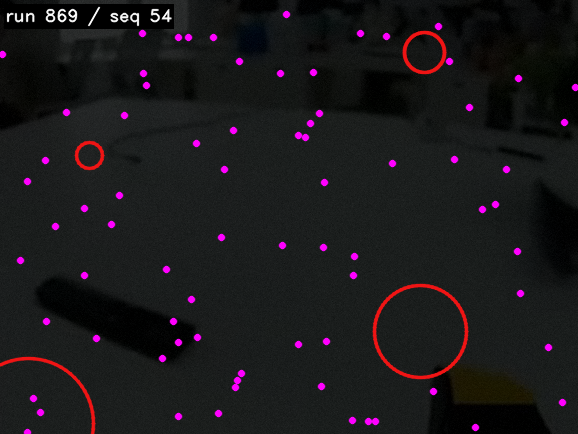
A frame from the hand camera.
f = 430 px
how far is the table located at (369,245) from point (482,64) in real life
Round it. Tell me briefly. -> approx 251 centimetres
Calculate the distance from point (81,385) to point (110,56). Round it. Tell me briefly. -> It comes to 286 centimetres.
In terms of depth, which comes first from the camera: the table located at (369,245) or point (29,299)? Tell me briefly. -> It's point (29,299).
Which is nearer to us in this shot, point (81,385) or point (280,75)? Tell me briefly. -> Going with point (81,385).
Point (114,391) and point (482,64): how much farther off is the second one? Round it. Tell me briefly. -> Point (482,64) sits 221 centimetres further back.
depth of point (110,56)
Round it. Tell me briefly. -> Approximately 263 centimetres.
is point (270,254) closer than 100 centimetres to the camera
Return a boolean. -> True
